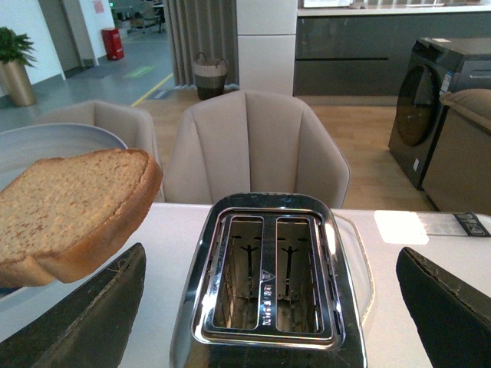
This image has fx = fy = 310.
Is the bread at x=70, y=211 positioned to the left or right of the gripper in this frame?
Left.

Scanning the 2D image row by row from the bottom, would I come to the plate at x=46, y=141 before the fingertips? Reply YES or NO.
NO.

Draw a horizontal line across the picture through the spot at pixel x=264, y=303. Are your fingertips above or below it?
Above.

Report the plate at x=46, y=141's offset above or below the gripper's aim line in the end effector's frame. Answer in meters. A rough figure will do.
Down 0.04 m.

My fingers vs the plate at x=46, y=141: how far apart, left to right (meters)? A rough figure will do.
Left 0.20 m.

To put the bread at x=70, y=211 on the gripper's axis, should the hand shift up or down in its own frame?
Down.

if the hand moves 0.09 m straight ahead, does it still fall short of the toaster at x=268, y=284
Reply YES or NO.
YES.

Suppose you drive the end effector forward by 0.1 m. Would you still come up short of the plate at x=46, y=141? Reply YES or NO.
YES.

